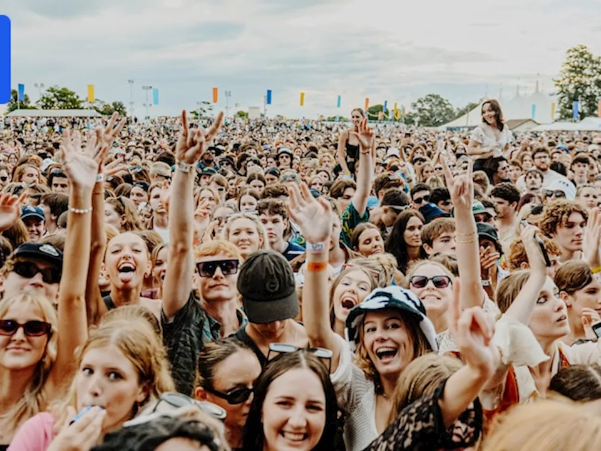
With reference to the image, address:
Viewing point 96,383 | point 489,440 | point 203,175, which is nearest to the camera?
point 489,440

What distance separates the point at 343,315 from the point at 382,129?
40.2m

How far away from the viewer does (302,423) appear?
2.44 m

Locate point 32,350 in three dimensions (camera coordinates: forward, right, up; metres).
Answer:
(2.78, -1.09, -0.51)

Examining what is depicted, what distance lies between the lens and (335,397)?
105 inches

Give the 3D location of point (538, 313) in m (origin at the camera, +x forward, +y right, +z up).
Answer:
(3.33, 1.17, -0.43)

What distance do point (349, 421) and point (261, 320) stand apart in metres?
0.61

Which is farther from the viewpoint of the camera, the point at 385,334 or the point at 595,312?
the point at 595,312

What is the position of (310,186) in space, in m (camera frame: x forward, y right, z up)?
(9.66, 0.14, 0.55)

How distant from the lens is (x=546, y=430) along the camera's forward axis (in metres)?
1.43

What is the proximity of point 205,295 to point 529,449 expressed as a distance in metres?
2.53

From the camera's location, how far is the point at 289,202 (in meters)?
3.40

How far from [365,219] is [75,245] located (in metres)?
3.70

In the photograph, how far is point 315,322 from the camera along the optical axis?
9.90ft

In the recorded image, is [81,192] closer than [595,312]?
Yes

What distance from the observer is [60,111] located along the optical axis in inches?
2714

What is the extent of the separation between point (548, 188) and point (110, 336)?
23.5 feet

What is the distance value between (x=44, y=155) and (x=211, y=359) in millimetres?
11587

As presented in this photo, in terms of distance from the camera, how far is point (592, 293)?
13.1 ft

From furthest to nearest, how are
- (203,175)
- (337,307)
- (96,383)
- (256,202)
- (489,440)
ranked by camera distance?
(203,175) → (256,202) → (337,307) → (96,383) → (489,440)

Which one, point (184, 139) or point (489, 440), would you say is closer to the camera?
point (489, 440)

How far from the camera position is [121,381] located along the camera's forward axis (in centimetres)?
255

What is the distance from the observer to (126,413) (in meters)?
2.51
